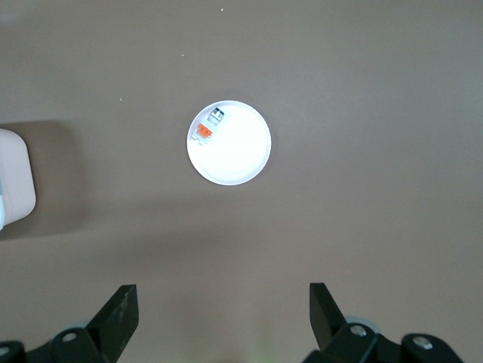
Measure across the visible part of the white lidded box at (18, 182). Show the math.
Physical size ≈ 18.2 cm
Edges: (18, 134), (18, 220)
Size in the image = 220 - 134 = 86 px
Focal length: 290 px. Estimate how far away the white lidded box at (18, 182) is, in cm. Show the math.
Depth = focal length × physical size / size in the image = 290 × 18.2 / 86 = 61.4 cm
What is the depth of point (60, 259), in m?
0.676
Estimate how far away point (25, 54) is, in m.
0.626
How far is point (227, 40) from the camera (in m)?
0.635
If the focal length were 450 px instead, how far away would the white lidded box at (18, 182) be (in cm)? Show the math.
Depth = focal length × physical size / size in the image = 450 × 18.2 / 86 = 95.2 cm
